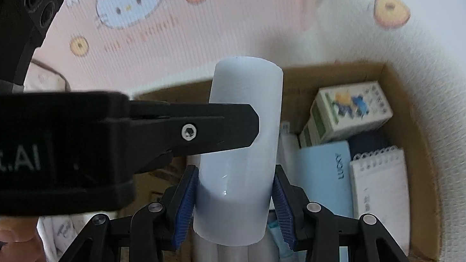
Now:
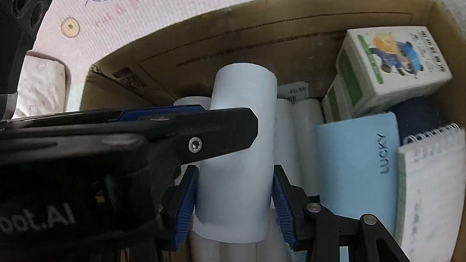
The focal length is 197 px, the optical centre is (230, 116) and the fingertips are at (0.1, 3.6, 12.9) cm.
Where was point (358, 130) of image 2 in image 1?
[322, 152]
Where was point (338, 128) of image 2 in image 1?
[309, 151]
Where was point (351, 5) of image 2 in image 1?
[322, 72]
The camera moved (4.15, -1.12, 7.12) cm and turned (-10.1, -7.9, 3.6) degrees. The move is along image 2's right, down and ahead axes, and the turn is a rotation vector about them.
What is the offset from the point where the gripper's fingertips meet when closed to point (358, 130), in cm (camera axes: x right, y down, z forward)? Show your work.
Match in image 1: (322, 152)
Lens distortion: too large to triangulate
Depth by eye ≈ 11.7 cm
Right of the camera ≈ 9.0 cm
Down from the camera ≈ 1.0 cm
From the fingertips = (right, down, depth) − fingertips = (9.0, 1.0, 11.7) − (0.1, 3.6, 12.9) = (8.9, -2.6, -1.2) cm
Would the fingertips close on that exact spot? no
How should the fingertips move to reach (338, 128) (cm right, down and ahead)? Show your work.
Match in image 1: (309, 151)
Lens distortion: too large to triangulate
Depth by eye ≈ 12.4 cm
Right of the camera ≈ 7.7 cm
Down from the camera ≈ 0.8 cm
From the fingertips = (right, down, depth) − fingertips = (7.7, 0.8, 12.4) − (0.1, 3.6, 12.9) = (7.6, -2.8, -0.5) cm
Would the fingertips close on that exact spot? no
